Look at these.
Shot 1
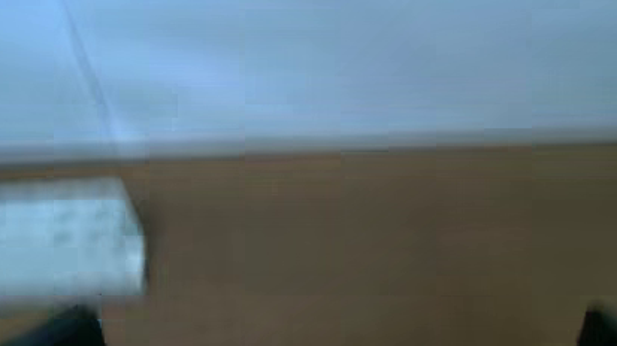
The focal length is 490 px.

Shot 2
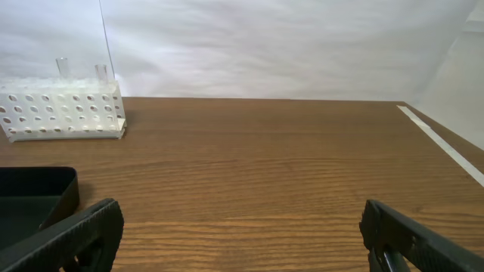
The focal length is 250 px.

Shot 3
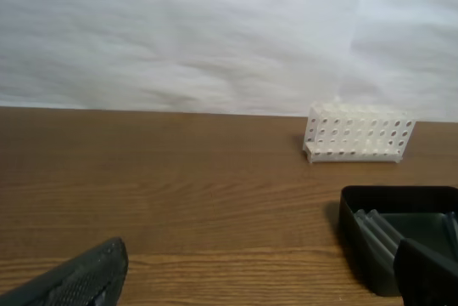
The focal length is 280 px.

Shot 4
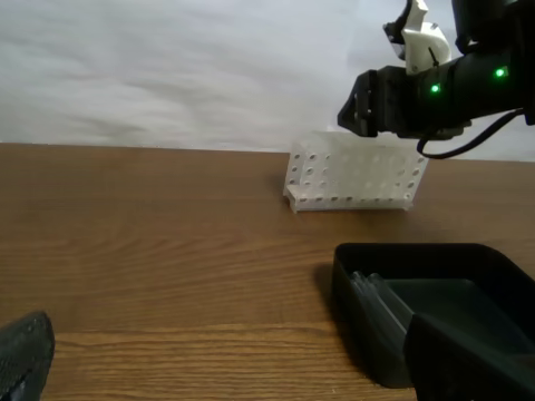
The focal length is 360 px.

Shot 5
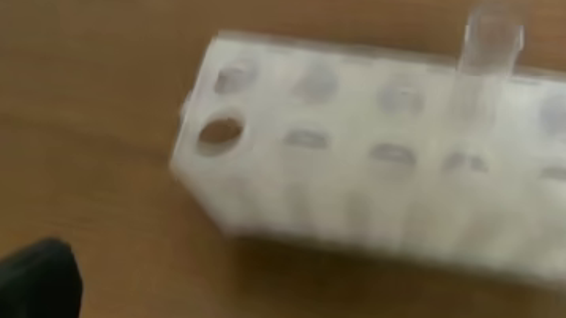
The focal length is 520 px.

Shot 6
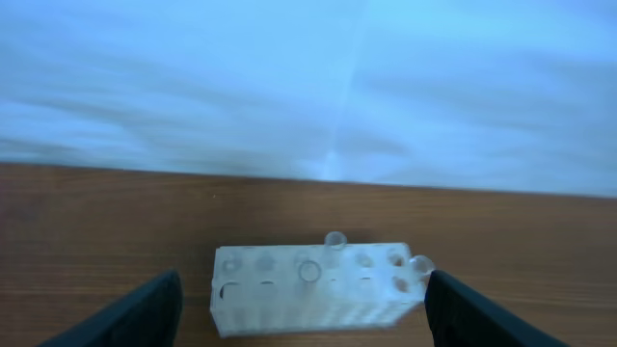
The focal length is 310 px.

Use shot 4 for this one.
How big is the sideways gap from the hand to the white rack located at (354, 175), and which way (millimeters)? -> 157 to the right
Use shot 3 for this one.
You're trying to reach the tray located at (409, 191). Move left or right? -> right
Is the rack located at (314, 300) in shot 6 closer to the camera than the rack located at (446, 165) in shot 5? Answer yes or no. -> No
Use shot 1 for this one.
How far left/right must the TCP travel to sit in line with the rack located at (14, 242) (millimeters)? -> 283 to the left
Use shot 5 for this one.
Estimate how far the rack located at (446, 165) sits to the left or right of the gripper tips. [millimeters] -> 35 to the right
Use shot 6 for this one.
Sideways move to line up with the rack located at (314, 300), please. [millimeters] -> 6 to the right
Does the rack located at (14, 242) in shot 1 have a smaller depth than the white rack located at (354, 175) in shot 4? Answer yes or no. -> Yes
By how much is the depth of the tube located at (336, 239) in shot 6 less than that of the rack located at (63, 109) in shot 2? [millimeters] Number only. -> 96
